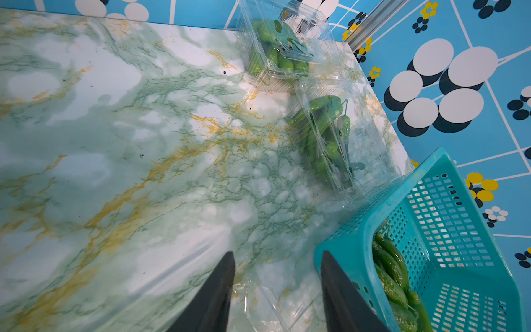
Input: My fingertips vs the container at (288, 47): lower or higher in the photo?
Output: Lower.
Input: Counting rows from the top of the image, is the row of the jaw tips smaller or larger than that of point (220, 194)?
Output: Larger.
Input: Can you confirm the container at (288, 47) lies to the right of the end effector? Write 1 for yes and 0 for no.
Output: 1
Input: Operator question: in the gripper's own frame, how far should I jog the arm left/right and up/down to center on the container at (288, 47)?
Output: 2.1cm to the right, 9.7cm up.
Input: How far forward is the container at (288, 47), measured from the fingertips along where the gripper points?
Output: Approximately 25.5cm.
